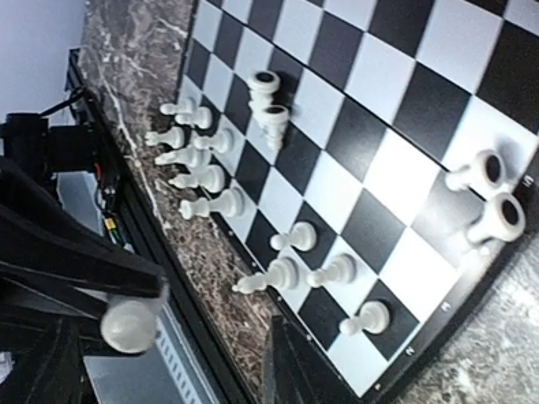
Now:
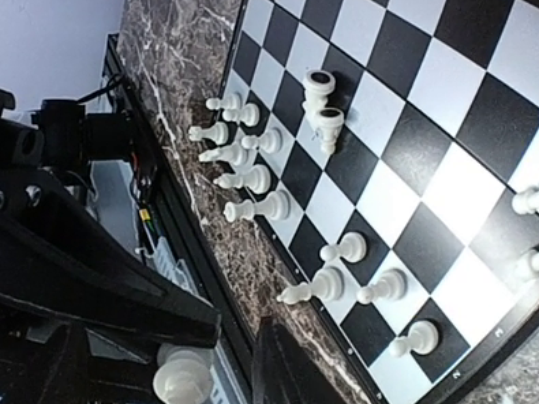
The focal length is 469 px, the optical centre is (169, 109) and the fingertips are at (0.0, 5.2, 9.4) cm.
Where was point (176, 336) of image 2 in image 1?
[122, 286]
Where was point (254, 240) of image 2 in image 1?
[214, 240]
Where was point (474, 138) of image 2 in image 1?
[408, 124]
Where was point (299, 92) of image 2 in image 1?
[246, 92]
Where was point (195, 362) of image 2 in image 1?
[140, 308]
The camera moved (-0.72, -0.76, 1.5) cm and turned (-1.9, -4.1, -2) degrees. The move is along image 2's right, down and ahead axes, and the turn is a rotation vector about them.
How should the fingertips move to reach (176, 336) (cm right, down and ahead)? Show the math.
In image 1: (122, 286)
Lens distortion: too large to triangulate
Estimated depth ≈ 9.9 cm
Right of the camera ≈ 0.1 cm
Down from the camera ≈ 5.2 cm
Offset = (right, down, depth) - fingertips = (0.1, 5.2, 9.9) - (0.0, 5.2, 9.4) = (0.1, 0.0, 0.5) cm
Between the fingers? yes
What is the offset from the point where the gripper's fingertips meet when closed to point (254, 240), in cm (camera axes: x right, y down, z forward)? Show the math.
In image 1: (214, 240)
Lens distortion: too large to triangulate
Estimated depth ≈ 35.0 cm
Right of the camera ≈ 6.6 cm
Down from the camera ≈ 10.2 cm
Offset = (right, down, depth) - fingertips = (6.6, 10.2, 35.0) - (0.0, 5.2, 9.4) = (6.6, 5.0, 25.6) cm
Between the fingers? no
